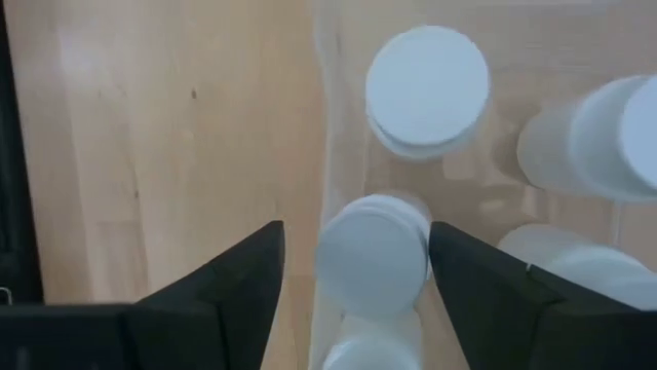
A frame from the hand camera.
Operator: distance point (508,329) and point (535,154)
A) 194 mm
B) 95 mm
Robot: B
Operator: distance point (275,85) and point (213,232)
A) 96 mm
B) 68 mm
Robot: A
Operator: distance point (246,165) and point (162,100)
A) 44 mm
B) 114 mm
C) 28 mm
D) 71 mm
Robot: D
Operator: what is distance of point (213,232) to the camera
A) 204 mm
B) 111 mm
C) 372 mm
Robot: A
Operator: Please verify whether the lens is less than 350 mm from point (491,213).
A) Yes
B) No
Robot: A
